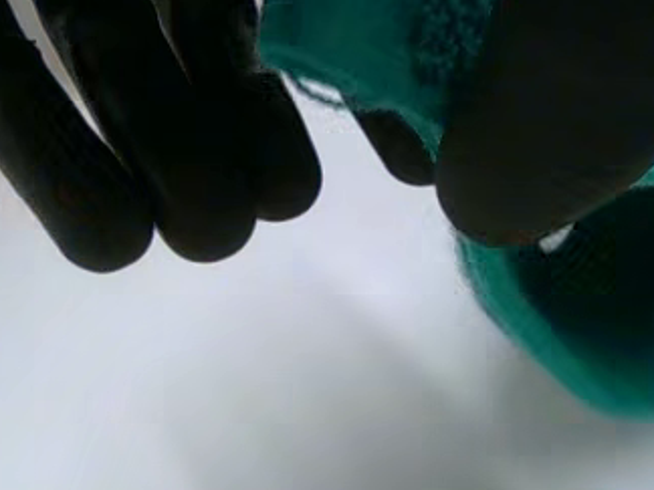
### What is the direct line distance between the spot at (432,452) and the spot at (451,319)? Report lengths in centimeters. A rough figure will do.
6 centimeters.

### farther from camera: the spot at (216,305) or the spot at (426,446)?
The spot at (216,305).

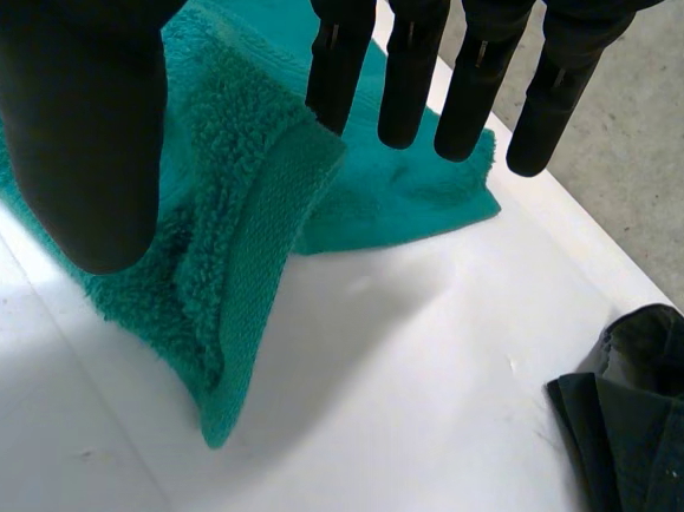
### What is the direct line distance between the spot at (565,407) and the spot at (134,363)? Report lengths in centimeters. A rough figure will do.
20 centimeters.

### farther from camera: the spot at (43,433) or the spot at (664,139)?
The spot at (664,139).

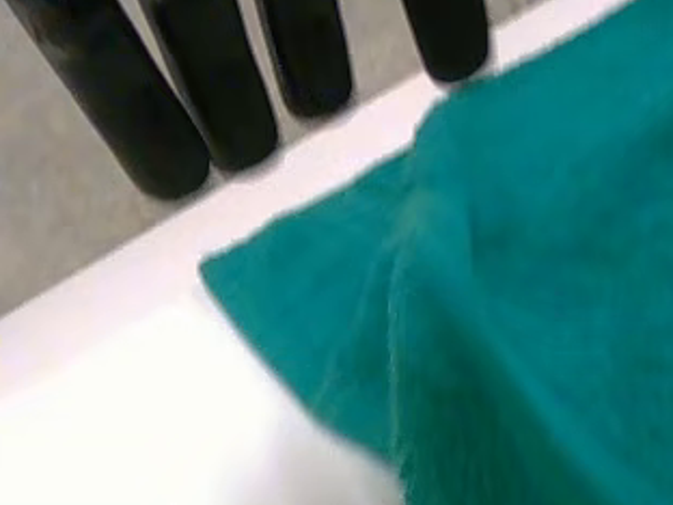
### What is the direct line distance between the spot at (11,85) and the spot at (59,156)? Report lengths in centimeters. A rough figure will do.
6 centimeters.

